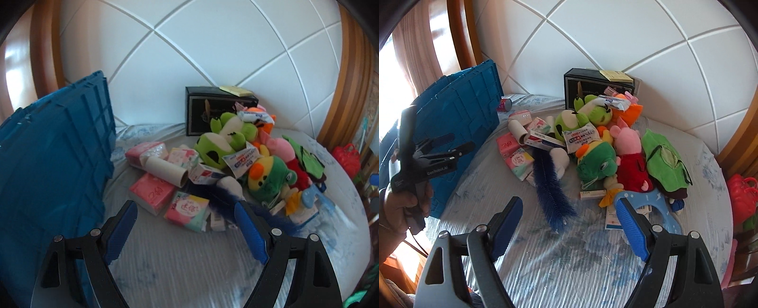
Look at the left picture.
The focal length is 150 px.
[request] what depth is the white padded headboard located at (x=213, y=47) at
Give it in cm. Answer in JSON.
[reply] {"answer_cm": 45.4}
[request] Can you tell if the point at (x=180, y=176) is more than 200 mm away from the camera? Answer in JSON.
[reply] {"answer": true}
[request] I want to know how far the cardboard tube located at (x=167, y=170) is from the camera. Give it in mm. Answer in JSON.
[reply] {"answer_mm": 338}
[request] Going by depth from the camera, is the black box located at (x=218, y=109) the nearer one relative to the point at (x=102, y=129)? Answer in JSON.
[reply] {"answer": false}
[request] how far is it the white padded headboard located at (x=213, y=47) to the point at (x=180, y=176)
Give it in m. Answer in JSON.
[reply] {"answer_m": 0.528}
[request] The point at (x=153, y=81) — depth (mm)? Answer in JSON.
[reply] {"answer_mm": 548}
